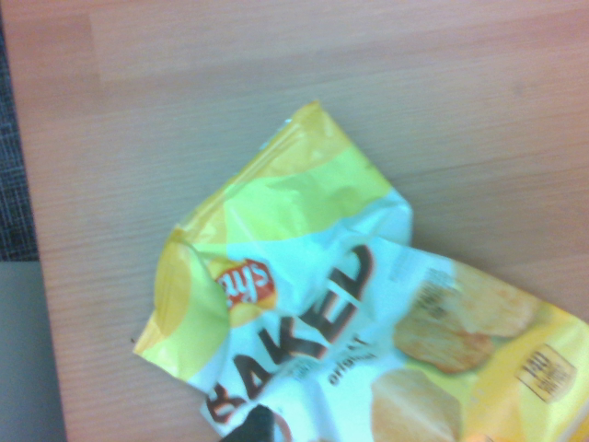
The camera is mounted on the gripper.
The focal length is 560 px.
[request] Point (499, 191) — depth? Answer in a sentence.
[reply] Along the camera's viewing axis, point (499, 191) is 22.1 cm out.
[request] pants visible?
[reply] No.
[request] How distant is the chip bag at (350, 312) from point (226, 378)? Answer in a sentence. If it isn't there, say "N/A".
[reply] Going straight from point (226, 378) to the chip bag at (350, 312) covers 4.8 cm.
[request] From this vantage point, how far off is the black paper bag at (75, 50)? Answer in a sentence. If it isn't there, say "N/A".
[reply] N/A
